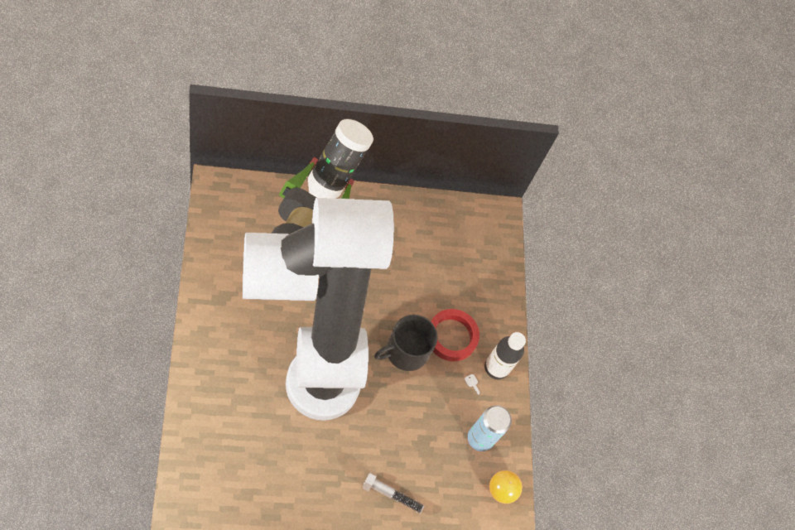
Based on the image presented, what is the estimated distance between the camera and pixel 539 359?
307.5cm

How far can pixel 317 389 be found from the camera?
1.93m

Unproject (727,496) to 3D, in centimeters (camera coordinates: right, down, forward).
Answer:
(94.4, 66.2, 299.4)

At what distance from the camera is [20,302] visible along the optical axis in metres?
2.88

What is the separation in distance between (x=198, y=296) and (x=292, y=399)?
286 mm

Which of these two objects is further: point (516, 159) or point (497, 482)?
point (516, 159)

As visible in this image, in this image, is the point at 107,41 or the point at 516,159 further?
the point at 107,41

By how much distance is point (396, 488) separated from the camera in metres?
1.96

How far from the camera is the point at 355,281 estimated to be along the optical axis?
5.531ft

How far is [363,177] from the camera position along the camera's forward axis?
2254 mm

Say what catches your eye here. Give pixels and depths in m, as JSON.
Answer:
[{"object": "can", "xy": [489, 428], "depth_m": 1.901}, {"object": "bolt", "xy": [391, 493], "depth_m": 1.929}]

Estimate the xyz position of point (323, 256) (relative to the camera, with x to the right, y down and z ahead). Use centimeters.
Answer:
(-11.5, -1.3, 161.8)

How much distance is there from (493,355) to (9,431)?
1.41 meters

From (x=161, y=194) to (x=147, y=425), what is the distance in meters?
0.70

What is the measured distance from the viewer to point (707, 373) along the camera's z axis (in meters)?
3.15

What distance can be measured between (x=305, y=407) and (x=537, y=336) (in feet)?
4.23

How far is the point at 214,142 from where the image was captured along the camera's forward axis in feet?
7.01

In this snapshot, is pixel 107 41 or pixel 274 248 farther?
pixel 107 41
